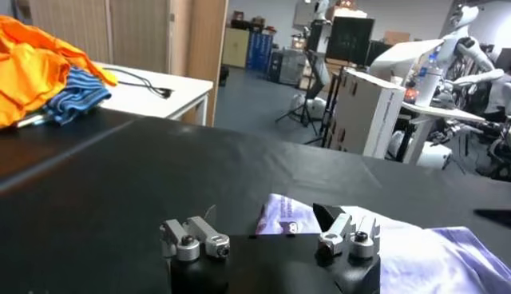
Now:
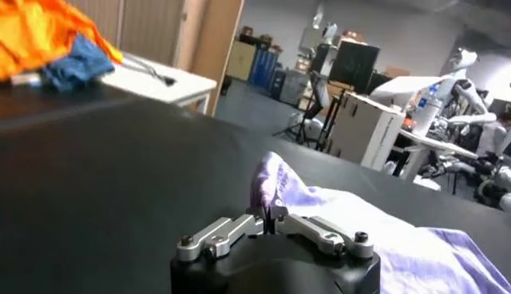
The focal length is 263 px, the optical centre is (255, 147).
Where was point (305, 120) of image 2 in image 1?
[307, 100]
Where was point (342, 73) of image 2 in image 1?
[339, 49]
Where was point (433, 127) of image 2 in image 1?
[438, 92]
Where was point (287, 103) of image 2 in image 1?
[287, 84]
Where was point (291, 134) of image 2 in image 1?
[295, 116]
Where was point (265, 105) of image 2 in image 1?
[266, 90]
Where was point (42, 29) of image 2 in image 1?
[37, 71]
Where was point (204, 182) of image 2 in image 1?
[210, 204]
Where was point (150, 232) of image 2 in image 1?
[165, 268]
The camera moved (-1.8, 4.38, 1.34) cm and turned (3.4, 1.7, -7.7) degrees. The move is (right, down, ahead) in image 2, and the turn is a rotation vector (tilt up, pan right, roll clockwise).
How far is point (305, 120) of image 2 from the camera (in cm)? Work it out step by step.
Match in image 1: (307, 100)
Lens distortion: small
Without the rotation = (307, 100) rotated by (-3.4, -1.7, 7.7) degrees = (303, 123)
Parallax in y = 123 − 120 = 3 px, too small to triangulate
Estimated depth ≈ 382.3 cm
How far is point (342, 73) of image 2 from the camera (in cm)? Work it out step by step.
Match in image 1: (339, 49)
Lens distortion: small
Without the rotation = (339, 49) rotated by (-3.4, -1.7, 7.7) degrees = (340, 78)
Parallax in y = 78 − 73 = 5 px, too small to triangulate
Estimated depth ≈ 214.9 cm
